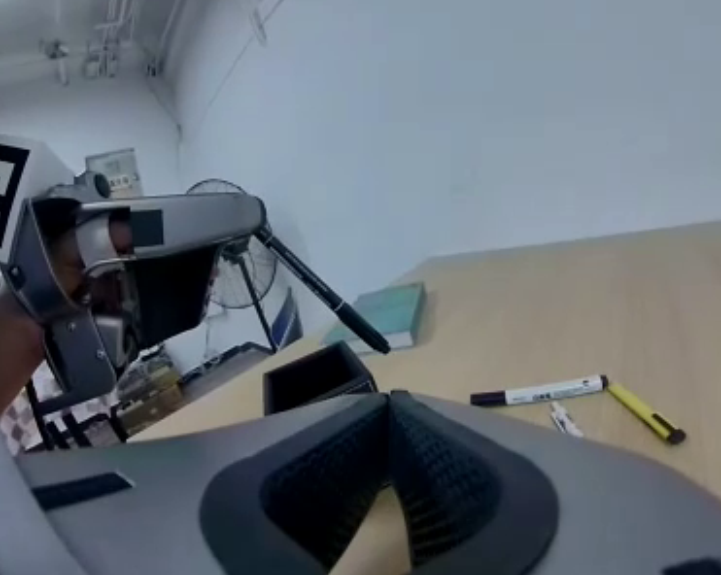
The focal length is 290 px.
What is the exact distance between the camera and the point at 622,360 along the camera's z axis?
253 mm

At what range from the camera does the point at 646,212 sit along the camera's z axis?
525mm

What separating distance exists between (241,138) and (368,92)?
1.03m

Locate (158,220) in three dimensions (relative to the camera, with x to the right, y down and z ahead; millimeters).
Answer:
(-110, -33, 142)

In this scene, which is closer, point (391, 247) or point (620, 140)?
point (620, 140)

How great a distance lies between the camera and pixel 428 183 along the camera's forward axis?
93.1cm

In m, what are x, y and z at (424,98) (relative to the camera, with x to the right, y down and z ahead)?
(0.198, -0.606, 0.807)

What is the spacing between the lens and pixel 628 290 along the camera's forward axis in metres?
0.36

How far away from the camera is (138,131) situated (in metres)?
2.16

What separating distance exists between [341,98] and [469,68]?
53.9 centimetres

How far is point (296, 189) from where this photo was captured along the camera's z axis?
1418mm

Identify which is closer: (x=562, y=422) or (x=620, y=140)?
(x=562, y=422)

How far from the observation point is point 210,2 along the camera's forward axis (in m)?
1.37

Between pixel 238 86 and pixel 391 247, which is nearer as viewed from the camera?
pixel 391 247

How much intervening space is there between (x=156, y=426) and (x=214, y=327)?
8.240ft

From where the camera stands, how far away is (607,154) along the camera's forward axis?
1.764 feet

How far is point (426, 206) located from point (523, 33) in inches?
24.29

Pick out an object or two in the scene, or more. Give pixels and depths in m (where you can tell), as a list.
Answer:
- dark pen (323, 294)
- black pen holder (319, 379): 0.292 m
